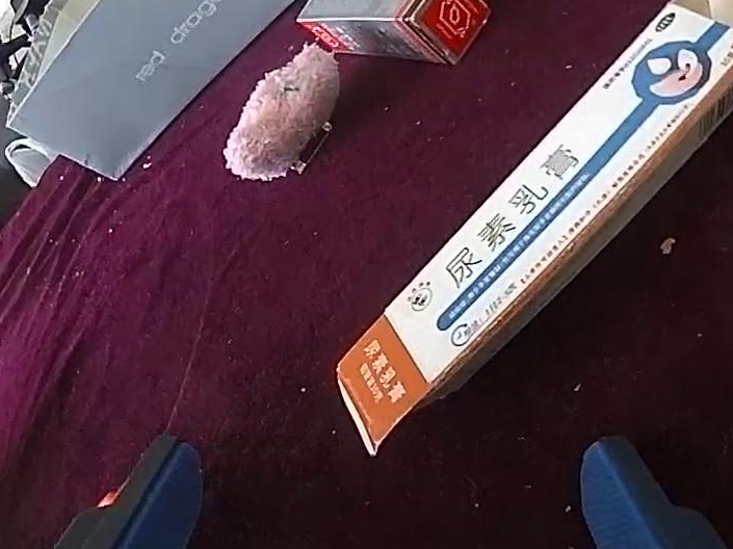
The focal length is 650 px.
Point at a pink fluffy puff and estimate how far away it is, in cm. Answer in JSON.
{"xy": [290, 105], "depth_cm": 22.7}
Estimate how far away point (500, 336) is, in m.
0.135
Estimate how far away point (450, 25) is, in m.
0.211
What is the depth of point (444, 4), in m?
0.206
